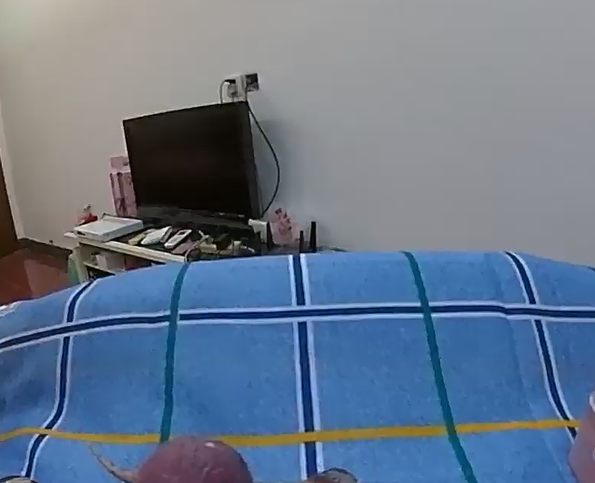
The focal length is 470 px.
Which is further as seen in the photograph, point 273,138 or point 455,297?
point 273,138

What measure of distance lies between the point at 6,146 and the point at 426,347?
443.3 cm

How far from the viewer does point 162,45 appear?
2.020 m

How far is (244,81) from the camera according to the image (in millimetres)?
1745

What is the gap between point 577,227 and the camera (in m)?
1.135

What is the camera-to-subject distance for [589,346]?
268 mm

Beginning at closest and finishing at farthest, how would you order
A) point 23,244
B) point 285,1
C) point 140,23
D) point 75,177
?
point 285,1, point 140,23, point 75,177, point 23,244

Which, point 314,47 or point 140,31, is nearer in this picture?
point 314,47

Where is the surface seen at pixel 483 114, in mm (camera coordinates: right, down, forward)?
(525, -387, 1249)

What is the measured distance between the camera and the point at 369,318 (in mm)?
282

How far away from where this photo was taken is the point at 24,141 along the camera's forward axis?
10.962 feet

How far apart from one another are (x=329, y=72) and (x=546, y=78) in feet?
2.323

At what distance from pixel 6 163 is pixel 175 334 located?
14.245 ft

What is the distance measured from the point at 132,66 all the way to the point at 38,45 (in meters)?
1.311

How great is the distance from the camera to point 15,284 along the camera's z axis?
305.2 cm

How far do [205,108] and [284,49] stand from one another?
1.229 feet

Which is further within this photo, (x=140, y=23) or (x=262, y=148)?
(x=140, y=23)

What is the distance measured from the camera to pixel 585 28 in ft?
3.230

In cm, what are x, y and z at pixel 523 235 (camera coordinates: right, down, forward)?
(64.5, -5.0, 124.9)

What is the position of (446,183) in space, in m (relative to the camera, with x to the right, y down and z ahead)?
(0.443, -0.192, 1.375)

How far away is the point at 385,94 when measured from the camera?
143.0 centimetres

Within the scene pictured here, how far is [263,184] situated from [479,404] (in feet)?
5.361

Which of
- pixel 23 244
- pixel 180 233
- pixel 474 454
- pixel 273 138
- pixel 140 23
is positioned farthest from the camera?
pixel 23 244
